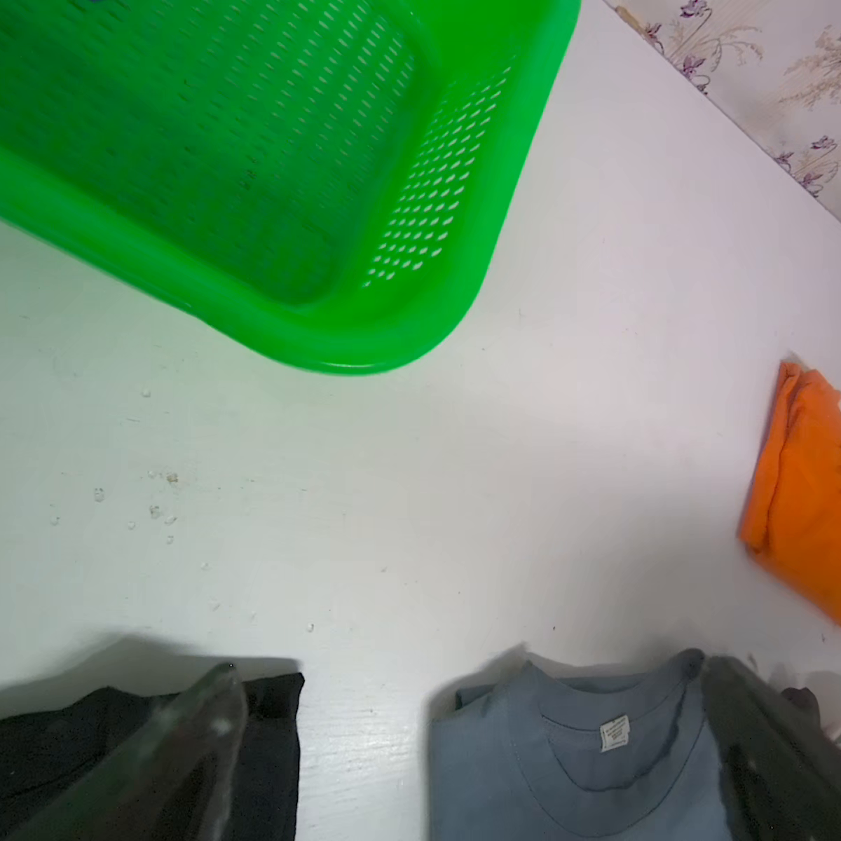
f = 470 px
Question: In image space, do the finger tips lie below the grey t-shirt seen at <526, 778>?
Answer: No.

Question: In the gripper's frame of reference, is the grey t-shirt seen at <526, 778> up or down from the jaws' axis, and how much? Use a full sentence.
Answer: Looking through the wrist camera, the vertical separation between the gripper's forward line and the grey t-shirt seen at <526, 778> is 23.2 centimetres down.

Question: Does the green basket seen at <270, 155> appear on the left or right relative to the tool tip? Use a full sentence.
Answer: Relative to the gripper, the green basket seen at <270, 155> is on the left.

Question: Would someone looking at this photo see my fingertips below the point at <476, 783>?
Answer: No.

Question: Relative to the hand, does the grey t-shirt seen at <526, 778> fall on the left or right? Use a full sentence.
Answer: With the gripper as reference, the grey t-shirt seen at <526, 778> sits to the right.

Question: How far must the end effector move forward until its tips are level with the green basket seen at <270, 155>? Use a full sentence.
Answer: Ignoring sideways offset, the green basket seen at <270, 155> is ahead of the fingertips along the approach axis by 20.9 centimetres.

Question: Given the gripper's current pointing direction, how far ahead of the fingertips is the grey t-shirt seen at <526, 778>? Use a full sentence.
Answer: The forward distance from the fingertips along the tool axis to the grey t-shirt seen at <526, 778> is 10.3 centimetres.

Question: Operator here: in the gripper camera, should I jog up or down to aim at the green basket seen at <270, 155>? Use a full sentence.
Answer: In image space, the end effector points at the green basket seen at <270, 155> after moving up.

